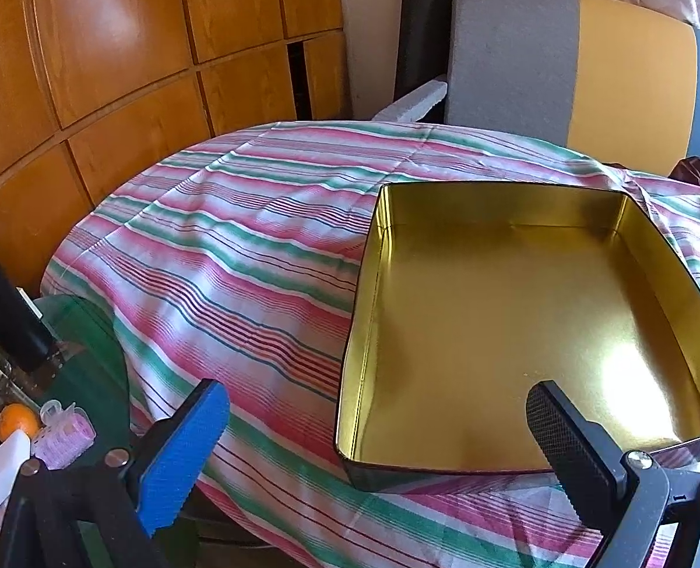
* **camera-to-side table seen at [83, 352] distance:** 12 inches
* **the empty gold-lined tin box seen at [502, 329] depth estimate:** 10 inches
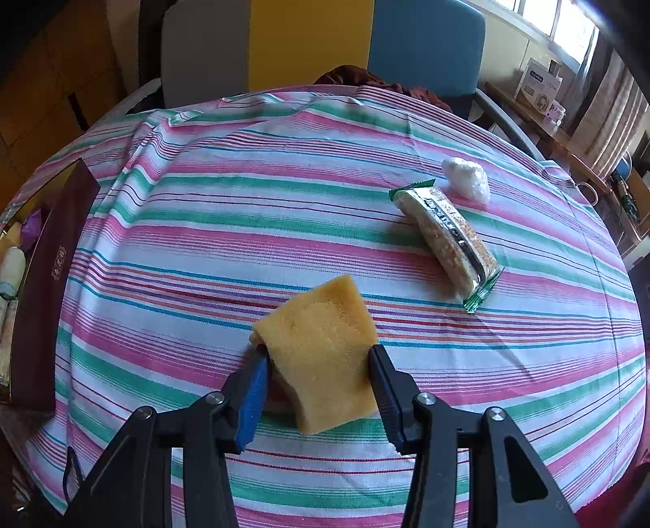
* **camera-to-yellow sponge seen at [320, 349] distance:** 5 inches
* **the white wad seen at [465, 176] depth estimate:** 7 inches
